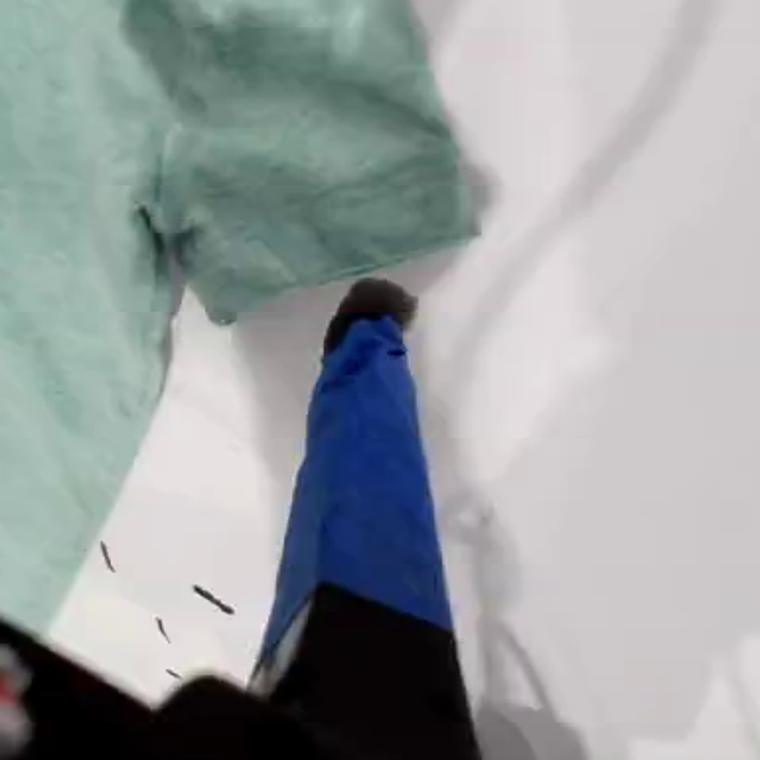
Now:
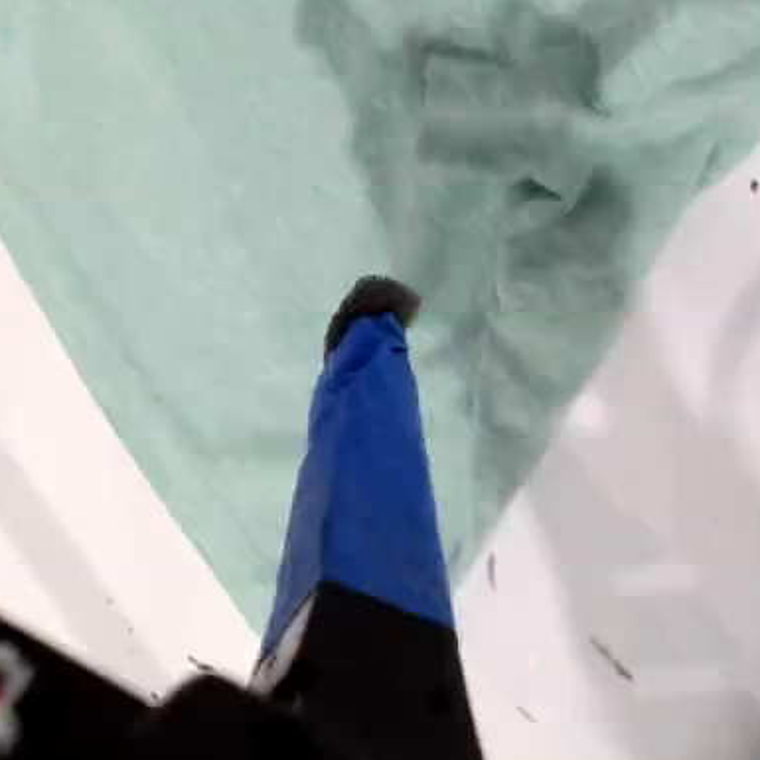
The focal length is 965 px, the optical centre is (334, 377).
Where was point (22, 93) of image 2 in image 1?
out of view
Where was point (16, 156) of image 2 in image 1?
out of view
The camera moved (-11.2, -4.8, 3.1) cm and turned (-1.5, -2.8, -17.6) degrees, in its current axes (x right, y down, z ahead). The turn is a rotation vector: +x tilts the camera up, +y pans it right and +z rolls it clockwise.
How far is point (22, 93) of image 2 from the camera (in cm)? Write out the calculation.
In image 1: out of view, so can't triangulate
Estimated depth ≈ 32.6 cm
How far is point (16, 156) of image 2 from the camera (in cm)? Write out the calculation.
In image 1: out of view, so can't triangulate
Estimated depth ≈ 33.8 cm
